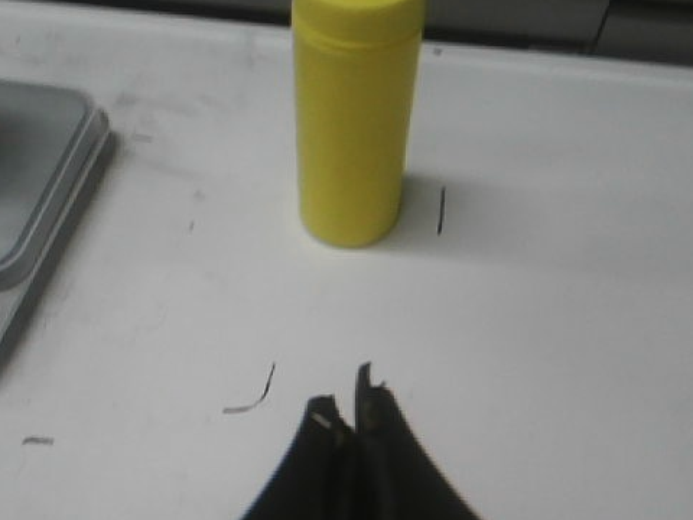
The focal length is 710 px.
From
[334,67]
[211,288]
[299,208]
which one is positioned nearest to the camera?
[334,67]

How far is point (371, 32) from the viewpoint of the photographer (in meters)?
0.31

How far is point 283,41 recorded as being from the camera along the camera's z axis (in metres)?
0.55

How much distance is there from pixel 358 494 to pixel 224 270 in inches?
13.18

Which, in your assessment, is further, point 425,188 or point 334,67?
point 425,188

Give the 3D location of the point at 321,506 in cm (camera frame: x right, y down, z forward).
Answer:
(-0.3, 2.7, 8.0)

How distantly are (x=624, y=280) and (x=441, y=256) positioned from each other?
0.11 meters

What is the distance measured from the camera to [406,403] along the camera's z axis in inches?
14.61

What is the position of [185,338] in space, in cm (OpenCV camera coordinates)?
(-8.9, 4.3, 39.2)

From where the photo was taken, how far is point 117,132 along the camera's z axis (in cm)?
48.8

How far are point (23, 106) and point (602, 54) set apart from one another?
16.38 inches

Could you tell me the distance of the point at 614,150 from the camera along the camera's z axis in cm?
48.8

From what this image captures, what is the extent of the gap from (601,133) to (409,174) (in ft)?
0.47

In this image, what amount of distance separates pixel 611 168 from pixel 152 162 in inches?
12.05

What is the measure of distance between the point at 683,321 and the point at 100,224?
0.35m

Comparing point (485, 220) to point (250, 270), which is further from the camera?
point (485, 220)

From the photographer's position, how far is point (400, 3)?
30.6 cm

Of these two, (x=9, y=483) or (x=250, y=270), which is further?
(x=250, y=270)

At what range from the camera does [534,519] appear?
13.24 inches

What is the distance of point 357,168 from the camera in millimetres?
376

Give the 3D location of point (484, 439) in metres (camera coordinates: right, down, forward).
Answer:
(0.069, 0.090, 0.360)

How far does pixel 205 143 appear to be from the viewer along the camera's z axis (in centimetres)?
48.4

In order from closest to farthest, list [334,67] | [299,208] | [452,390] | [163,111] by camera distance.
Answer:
[334,67] < [452,390] < [299,208] < [163,111]
